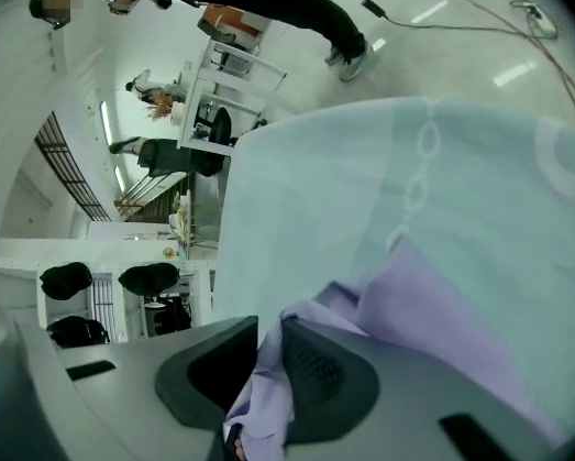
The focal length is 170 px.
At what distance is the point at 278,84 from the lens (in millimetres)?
1329

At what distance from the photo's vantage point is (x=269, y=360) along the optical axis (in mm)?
92

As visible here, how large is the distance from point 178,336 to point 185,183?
4.381 metres

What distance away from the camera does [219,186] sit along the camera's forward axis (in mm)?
1653

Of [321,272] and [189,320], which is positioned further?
[189,320]

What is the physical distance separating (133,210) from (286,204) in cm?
607.9

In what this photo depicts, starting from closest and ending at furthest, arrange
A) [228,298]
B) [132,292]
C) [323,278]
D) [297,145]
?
[323,278] → [297,145] → [228,298] → [132,292]

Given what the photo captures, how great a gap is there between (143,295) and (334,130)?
2.744ft

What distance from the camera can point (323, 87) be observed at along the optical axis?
2.999 feet

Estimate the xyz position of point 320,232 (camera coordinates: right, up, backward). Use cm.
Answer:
(2.3, -0.1, -11.7)

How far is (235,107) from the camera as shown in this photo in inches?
56.68

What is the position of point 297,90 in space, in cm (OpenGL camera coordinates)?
(10.3, 113.3, -112.3)

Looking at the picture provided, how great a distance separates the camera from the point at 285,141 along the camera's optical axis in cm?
15.0

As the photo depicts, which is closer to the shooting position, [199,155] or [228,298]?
[228,298]

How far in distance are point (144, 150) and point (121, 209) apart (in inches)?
177.22

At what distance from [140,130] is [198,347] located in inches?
194.14

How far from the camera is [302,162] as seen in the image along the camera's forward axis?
0.431 ft

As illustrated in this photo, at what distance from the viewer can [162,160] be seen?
1250 millimetres

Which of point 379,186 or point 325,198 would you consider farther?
point 325,198

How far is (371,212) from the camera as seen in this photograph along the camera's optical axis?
88 mm

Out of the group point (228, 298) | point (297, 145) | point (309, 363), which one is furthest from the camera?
point (228, 298)

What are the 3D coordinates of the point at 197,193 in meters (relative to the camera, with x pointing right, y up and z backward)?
(-1.986, 0.852, -3.305)

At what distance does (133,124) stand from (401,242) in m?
4.940
